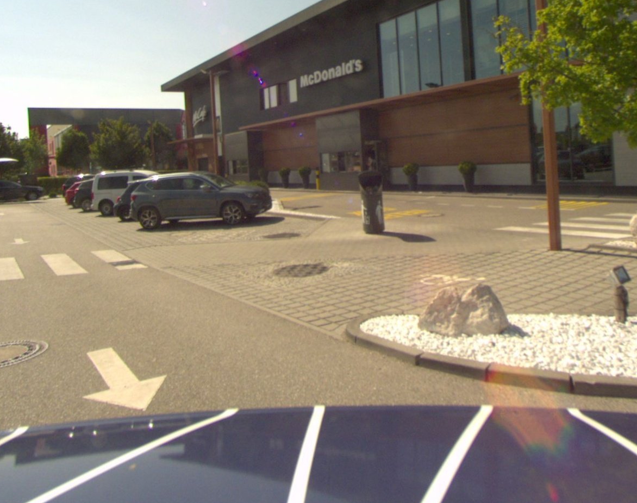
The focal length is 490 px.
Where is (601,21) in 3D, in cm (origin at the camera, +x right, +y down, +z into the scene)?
(197, -158, 319)

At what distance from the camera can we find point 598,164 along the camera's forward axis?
364 cm

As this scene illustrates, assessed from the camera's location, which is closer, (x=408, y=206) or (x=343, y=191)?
(x=408, y=206)

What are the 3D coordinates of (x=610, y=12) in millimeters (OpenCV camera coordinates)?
(1929, -1558, 3026)

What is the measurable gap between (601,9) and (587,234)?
7715 millimetres

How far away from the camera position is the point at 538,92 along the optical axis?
12.5 ft

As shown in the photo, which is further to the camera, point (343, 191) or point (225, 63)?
point (225, 63)

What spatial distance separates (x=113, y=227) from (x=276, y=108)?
1624 centimetres

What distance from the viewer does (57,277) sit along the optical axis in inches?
371

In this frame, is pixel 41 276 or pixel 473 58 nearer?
pixel 41 276

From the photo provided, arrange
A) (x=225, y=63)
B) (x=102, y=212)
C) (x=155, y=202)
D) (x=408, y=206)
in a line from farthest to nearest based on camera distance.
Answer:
(x=225, y=63), (x=102, y=212), (x=408, y=206), (x=155, y=202)

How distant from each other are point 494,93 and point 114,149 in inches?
1431

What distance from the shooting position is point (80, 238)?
49.0ft

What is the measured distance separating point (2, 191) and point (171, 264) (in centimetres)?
3107

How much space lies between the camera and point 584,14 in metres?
3.18

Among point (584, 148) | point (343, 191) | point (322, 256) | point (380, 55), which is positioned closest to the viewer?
point (584, 148)

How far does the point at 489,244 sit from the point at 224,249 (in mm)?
5479

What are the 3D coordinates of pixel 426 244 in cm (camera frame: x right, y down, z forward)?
(210, -16, 977)

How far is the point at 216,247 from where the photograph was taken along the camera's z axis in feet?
37.5

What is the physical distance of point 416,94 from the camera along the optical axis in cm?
1839

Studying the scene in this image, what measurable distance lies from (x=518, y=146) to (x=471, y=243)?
920cm

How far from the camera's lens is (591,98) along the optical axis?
3784 millimetres

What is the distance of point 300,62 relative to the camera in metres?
27.4
